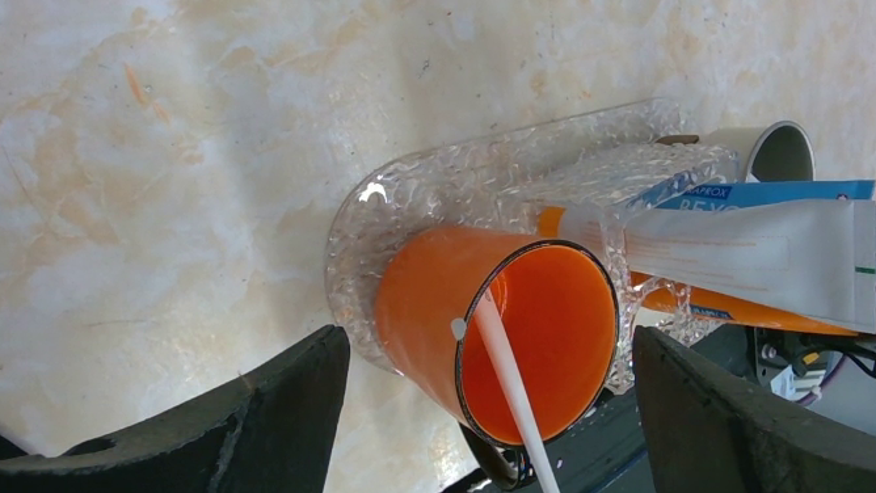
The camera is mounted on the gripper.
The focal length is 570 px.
### does the gripper need to shift left to line up with the orange mug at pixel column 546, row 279
[1] Yes
[2] No
2

### Tell me the distance from the camera to the orange mug.
[1] 4.0 in
[2] 6.5 in
[3] 10.6 in
[4] 17.2 in
3

